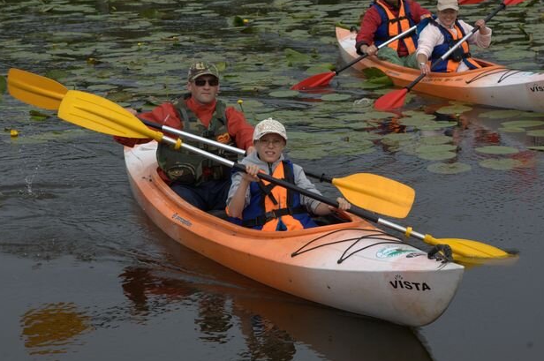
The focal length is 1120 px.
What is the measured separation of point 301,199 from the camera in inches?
241

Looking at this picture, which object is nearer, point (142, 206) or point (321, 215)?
point (321, 215)

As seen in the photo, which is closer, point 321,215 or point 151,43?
point 321,215

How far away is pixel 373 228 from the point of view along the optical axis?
5761 millimetres

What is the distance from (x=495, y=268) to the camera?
5895mm

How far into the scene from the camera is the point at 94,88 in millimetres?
10009

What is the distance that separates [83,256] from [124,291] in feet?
2.13

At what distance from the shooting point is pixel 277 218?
19.9 ft

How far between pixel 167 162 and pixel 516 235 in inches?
83.3

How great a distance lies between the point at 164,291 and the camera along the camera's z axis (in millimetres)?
5960

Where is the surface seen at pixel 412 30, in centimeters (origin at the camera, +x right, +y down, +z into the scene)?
(133, -141, 1046)

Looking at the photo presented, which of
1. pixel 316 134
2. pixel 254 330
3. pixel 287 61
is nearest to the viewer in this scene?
pixel 254 330

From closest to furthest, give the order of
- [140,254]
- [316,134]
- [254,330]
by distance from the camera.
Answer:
[254,330], [140,254], [316,134]

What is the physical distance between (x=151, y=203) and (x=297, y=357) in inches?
81.9

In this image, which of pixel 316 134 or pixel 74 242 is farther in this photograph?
pixel 316 134

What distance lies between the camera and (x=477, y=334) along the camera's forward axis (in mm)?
5166

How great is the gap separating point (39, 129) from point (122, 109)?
2.60m

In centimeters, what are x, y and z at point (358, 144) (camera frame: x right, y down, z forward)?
(64, -27, 819)

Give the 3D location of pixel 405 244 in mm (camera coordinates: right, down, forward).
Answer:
(652, 314, 5419)

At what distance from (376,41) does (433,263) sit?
238 inches

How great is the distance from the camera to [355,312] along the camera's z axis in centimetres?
548

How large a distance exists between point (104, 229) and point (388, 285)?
7.90ft

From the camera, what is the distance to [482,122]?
29.3 feet
